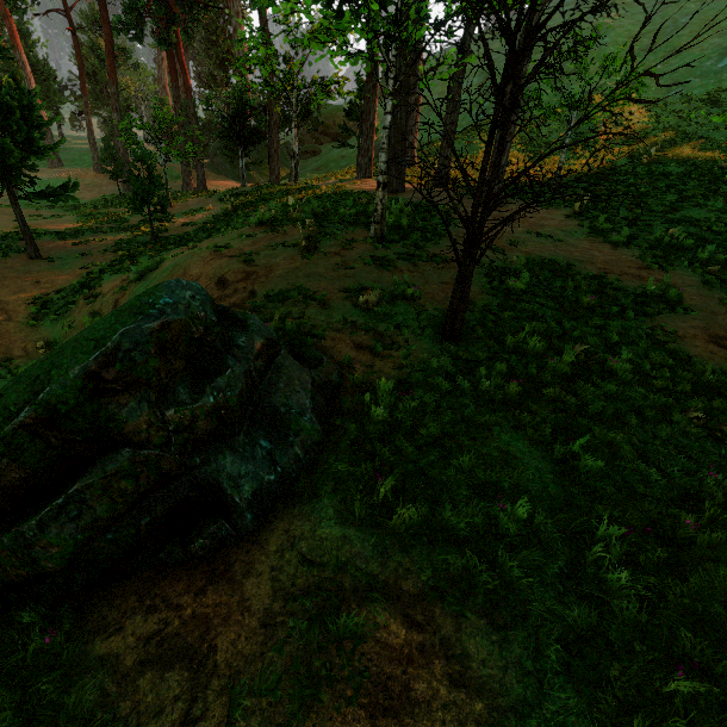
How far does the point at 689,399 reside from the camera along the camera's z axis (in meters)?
4.95

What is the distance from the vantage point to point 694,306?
776cm

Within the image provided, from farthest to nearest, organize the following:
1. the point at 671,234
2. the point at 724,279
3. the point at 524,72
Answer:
1. the point at 524,72
2. the point at 671,234
3. the point at 724,279

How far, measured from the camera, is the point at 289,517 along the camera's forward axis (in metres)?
3.56

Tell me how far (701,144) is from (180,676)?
3036 centimetres

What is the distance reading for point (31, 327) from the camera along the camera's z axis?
12.9 meters

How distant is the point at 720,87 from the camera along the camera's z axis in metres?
26.6

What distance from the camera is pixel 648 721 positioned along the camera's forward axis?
2240 mm

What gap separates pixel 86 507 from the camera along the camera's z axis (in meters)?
3.01

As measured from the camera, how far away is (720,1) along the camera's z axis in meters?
37.4

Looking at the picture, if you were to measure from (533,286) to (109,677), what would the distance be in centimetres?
862

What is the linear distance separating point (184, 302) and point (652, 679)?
464 centimetres

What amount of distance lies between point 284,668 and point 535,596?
1936 mm

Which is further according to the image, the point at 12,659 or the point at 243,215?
the point at 243,215

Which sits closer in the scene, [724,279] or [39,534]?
[39,534]

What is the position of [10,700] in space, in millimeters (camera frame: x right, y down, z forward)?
(-2567, 2445, 2706)

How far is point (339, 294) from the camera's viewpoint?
737cm

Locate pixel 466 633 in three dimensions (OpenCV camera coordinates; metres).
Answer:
(0.76, 1.99, 2.79)

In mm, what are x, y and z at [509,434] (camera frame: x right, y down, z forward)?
(1707, 830, 4470)

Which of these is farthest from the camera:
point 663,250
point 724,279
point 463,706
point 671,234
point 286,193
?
point 286,193

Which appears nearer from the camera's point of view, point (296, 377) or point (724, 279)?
point (296, 377)

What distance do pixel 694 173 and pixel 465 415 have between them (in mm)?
18656

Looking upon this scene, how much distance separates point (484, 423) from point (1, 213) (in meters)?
34.8
